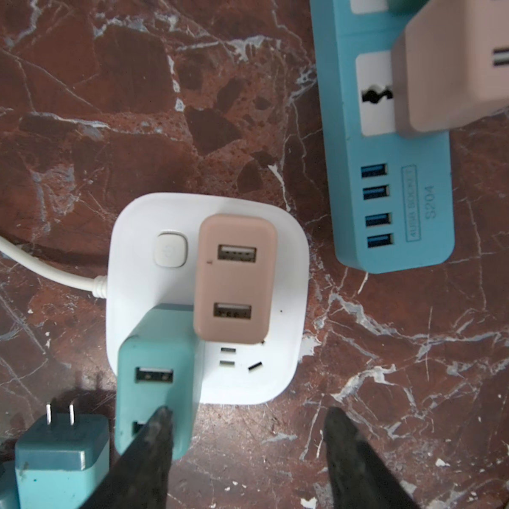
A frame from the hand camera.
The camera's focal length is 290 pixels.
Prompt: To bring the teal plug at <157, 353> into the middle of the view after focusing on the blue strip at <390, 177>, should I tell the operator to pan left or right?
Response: left

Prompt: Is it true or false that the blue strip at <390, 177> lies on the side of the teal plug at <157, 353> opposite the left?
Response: true

